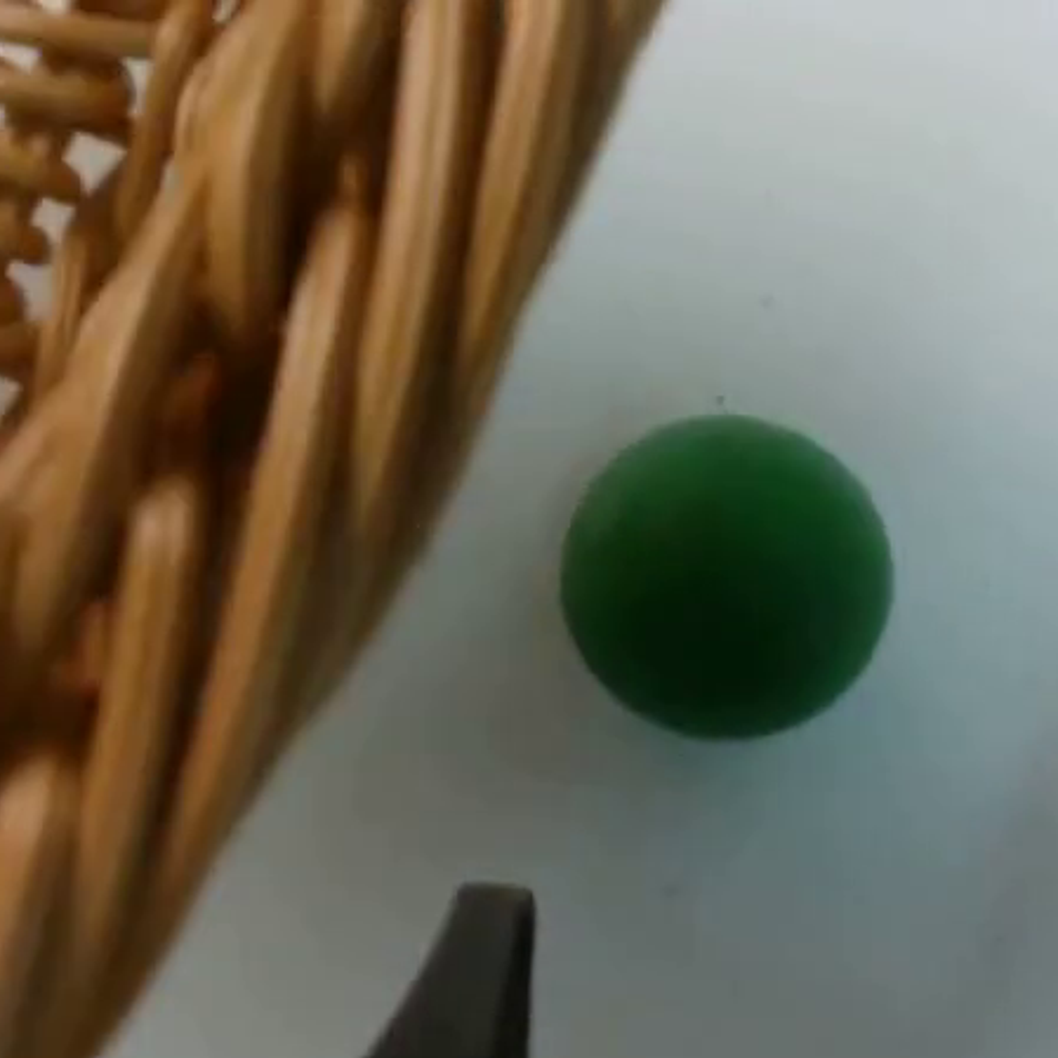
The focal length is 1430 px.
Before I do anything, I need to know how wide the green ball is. The green ball: about 4.4 cm.
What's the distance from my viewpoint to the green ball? 18.3 cm, roughly.
